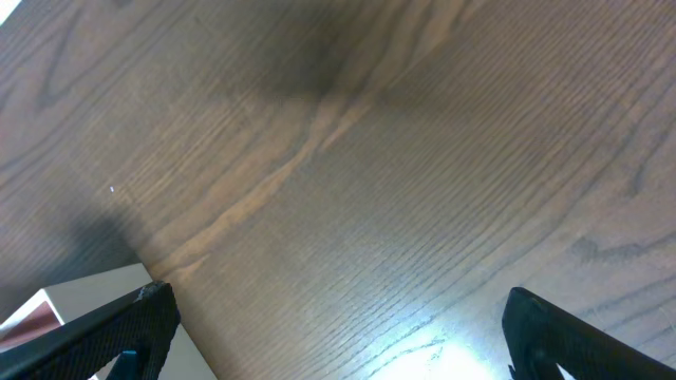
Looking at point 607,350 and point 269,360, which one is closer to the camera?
point 607,350

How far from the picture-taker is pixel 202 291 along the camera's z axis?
314 millimetres

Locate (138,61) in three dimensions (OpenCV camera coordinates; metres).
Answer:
(-0.193, -0.125, 0.335)

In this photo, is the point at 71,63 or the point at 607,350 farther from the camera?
the point at 71,63

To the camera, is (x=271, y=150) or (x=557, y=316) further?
(x=271, y=150)

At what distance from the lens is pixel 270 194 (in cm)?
30.3

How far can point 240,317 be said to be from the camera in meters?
0.306

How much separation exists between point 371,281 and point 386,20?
8.56 inches

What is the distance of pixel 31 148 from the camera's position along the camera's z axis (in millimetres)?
360

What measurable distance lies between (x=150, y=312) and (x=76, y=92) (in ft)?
1.205

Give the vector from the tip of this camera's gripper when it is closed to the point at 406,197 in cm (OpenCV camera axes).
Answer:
(5.8, -2.7, 18.4)

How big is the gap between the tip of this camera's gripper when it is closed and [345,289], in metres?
0.199

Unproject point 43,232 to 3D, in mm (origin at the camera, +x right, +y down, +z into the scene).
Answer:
(-303, 46, 354)

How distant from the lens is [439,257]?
0.892ft

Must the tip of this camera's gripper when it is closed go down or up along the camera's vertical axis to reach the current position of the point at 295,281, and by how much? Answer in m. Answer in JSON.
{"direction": "down", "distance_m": 0.045}

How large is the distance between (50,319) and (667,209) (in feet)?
1.572

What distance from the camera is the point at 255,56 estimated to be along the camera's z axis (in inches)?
12.18

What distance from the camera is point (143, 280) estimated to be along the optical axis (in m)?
0.315

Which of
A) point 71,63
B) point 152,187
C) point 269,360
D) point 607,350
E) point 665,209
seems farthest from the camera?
point 71,63

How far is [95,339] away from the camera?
69 millimetres

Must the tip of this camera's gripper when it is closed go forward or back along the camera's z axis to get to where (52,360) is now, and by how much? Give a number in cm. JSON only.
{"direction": "back", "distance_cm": 3.4}

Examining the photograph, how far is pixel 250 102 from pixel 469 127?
7.42 inches

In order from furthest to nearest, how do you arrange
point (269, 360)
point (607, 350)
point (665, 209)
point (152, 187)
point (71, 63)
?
point (71, 63) → point (152, 187) → point (269, 360) → point (665, 209) → point (607, 350)

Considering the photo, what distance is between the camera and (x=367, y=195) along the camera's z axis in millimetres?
285

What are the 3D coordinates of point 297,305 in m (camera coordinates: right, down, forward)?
(-0.032, 0.101, 0.295)

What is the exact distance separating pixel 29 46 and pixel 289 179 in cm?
32.9

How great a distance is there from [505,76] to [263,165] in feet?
0.692
